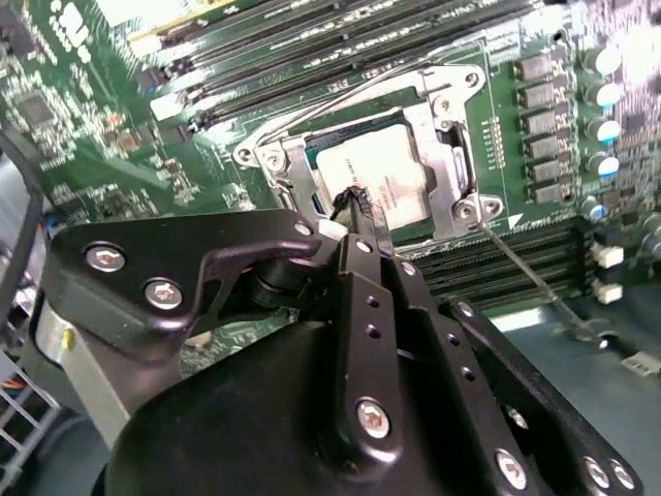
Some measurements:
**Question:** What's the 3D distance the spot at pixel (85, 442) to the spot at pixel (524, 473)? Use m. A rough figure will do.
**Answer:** 0.26 m.

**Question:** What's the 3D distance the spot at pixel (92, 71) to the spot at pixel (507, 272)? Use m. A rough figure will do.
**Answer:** 0.20 m.

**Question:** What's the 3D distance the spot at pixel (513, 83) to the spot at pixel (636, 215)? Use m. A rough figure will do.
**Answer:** 0.09 m.

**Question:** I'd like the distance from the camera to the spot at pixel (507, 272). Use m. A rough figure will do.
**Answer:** 0.20 m.

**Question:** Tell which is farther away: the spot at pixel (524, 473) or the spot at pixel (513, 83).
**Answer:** The spot at pixel (513, 83).

